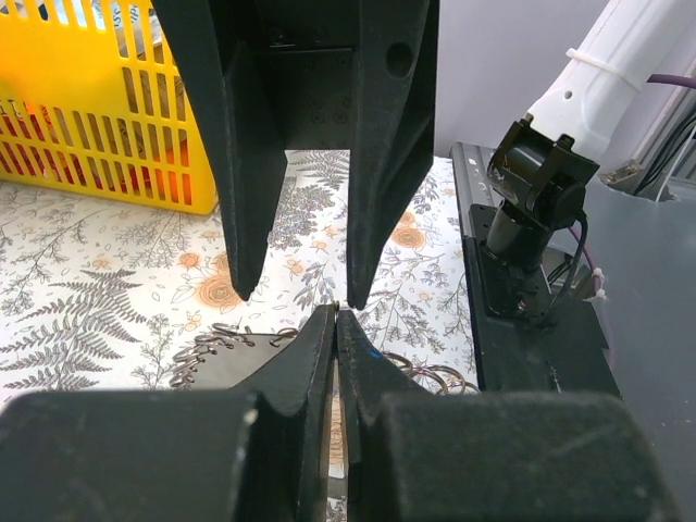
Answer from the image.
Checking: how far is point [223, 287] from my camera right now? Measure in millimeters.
I'd say 399 mm.
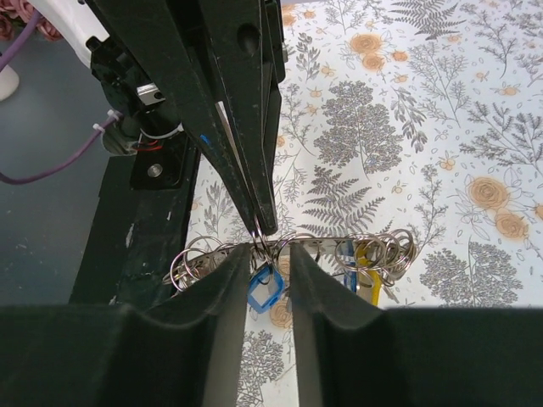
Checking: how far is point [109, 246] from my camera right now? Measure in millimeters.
I'd say 395 mm.
